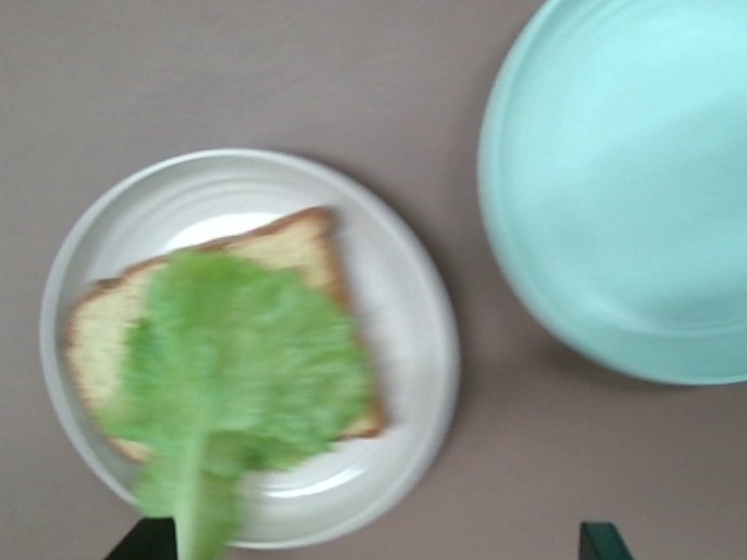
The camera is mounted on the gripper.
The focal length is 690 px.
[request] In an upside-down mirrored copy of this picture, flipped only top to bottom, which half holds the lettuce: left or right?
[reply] Left
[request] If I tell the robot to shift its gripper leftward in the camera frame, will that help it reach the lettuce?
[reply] Yes
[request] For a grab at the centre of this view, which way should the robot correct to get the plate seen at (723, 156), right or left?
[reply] Right
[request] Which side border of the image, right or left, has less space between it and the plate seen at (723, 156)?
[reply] Right
